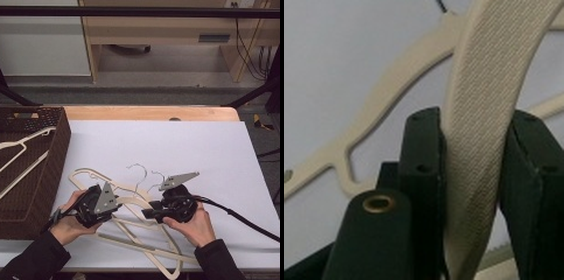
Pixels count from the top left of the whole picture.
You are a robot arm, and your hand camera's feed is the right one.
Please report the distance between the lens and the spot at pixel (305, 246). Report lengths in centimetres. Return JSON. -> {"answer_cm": 18}
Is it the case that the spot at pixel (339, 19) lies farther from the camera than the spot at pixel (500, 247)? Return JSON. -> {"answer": true}
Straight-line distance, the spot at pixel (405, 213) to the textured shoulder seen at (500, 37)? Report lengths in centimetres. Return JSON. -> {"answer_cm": 4}
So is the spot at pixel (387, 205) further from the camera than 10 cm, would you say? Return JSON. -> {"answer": false}
